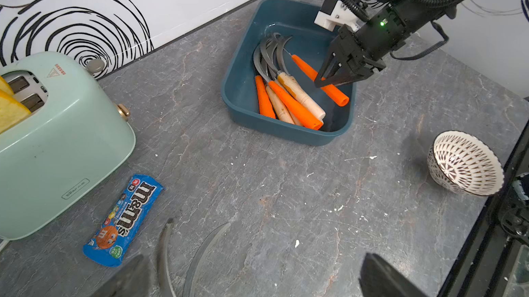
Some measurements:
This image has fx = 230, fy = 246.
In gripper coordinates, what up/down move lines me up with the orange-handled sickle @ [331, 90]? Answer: down 4.1 cm
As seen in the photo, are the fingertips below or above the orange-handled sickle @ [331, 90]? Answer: below
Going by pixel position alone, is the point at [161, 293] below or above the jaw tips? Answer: below
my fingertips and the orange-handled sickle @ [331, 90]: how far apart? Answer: around 38.8 cm
